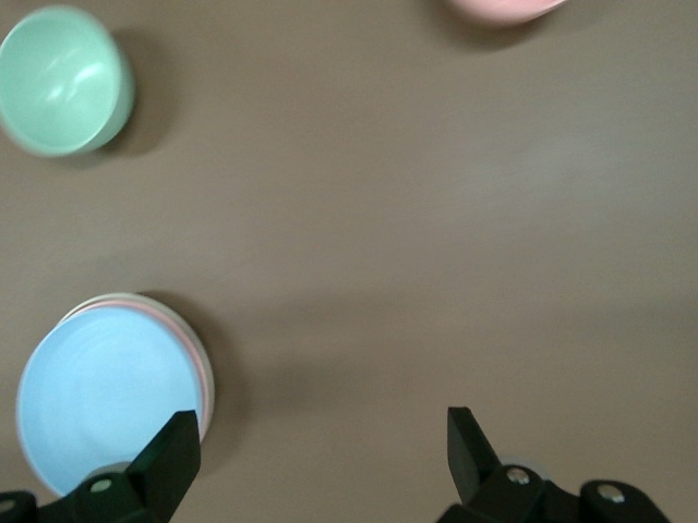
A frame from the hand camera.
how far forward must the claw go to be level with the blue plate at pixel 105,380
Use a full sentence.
Along the gripper's pointing direction, the blue plate at pixel 105,380 lies ahead of the fingertips by 25.7 centimeters.
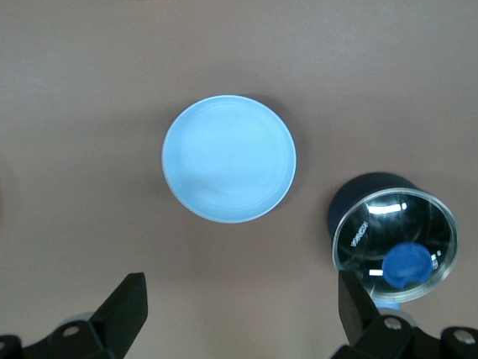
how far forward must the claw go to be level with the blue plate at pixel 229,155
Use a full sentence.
Along the gripper's pointing direction, the blue plate at pixel 229,155 lies ahead of the fingertips by 35.0 centimeters.
